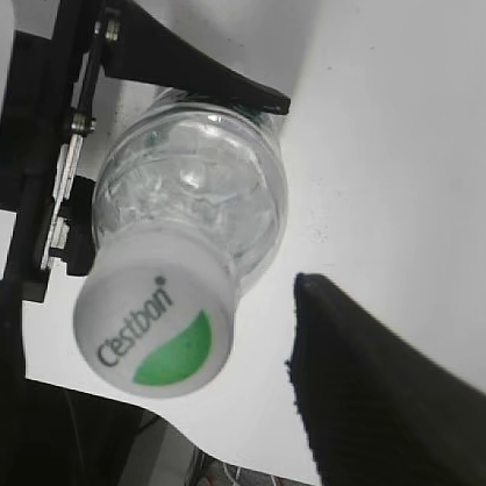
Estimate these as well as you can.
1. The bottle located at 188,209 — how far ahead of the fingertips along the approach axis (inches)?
~1.4 inches
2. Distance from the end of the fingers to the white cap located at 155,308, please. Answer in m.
~0.017 metres
